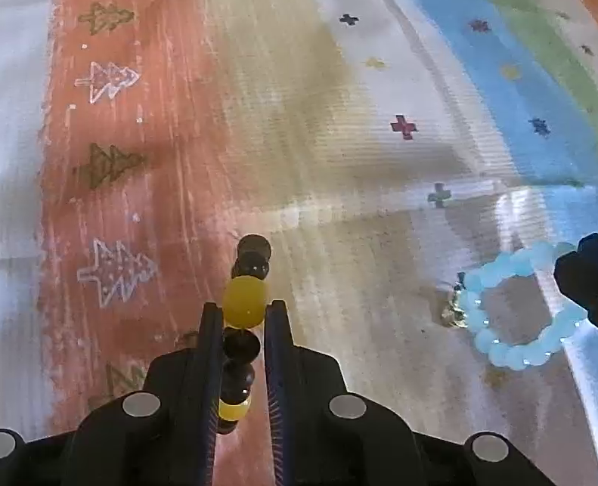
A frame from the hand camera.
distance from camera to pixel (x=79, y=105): 0.258 metres
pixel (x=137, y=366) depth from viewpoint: 0.207 metres
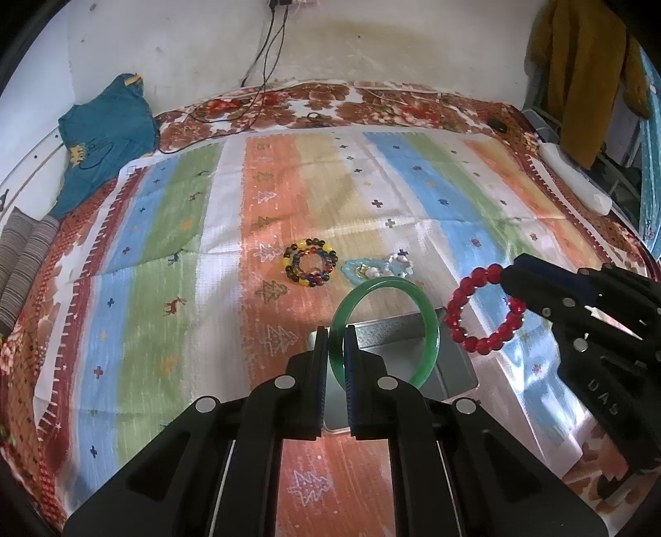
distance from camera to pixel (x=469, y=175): 0.536 metres
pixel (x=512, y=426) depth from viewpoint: 0.192 metres
